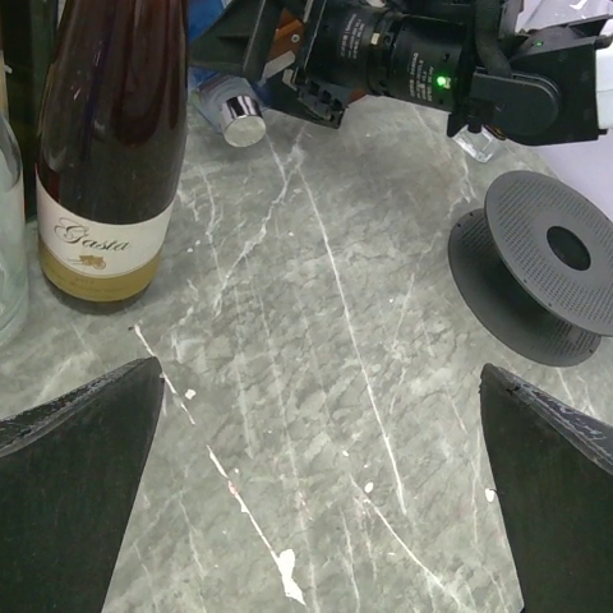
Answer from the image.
Prompt: For a time-of-flight sensor at the lens, would the grey spool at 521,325 or the wine bottle at 111,120 return its echo later? Answer the wine bottle at 111,120 or the grey spool.
Response: The grey spool

Prompt: If this photo were rotated 90 degrees clockwise, would the wine bottle at 111,120 end up nearer the top or bottom?
Response: Top

Prompt: Stitching this image onto the left end of a panorama, would the grey spool sit nearer the stitch line than the far edge?
Response: Yes

Prompt: When painting this scene from back to front, would the grey spool be painted before the wine bottle at 111,120?
Response: Yes

Prompt: Which side of the wine bottle at 111,120, left or right from the camera's view, is farther from the grey spool for a hand to reach in?
Response: Left

Prompt: If this photo were turned upside down, which would then appear higher in it: the grey spool or the wine bottle at 111,120?
Response: The grey spool

